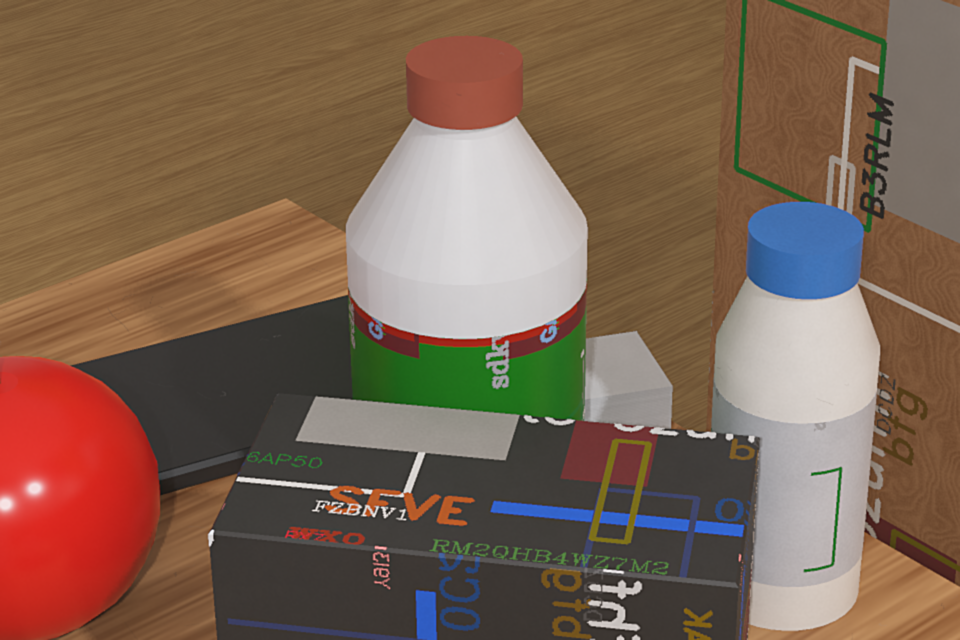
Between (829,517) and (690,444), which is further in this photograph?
(829,517)

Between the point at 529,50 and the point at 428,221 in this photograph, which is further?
the point at 529,50

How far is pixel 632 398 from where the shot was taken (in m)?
0.688

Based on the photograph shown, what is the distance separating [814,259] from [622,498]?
83mm

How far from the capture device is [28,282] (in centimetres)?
251.9

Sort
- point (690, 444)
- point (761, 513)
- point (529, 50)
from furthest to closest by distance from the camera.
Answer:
point (529, 50), point (761, 513), point (690, 444)

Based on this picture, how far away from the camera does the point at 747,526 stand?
1.819 feet

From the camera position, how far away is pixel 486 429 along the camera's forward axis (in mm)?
590

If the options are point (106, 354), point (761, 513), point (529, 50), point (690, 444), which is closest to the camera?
point (690, 444)

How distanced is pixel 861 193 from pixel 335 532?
49.3 centimetres

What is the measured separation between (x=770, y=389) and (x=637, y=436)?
0.137 feet

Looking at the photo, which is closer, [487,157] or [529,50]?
[487,157]

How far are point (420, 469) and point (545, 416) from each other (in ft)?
0.175

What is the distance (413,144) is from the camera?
0.594 m

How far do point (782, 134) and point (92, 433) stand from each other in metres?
0.482

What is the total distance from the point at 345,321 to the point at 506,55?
20.3cm

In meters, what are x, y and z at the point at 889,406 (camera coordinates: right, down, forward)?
(0.181, 0.038, 1.022)

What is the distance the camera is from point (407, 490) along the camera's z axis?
0.567m

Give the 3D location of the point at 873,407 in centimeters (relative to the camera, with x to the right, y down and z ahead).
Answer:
(10.6, 2.4, 62.0)

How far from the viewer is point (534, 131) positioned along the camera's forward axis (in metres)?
2.839

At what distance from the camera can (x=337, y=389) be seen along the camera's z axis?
0.738 metres

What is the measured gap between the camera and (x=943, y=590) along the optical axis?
2.155 ft

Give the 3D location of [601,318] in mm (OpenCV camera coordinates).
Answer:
(128, -2, 2439)
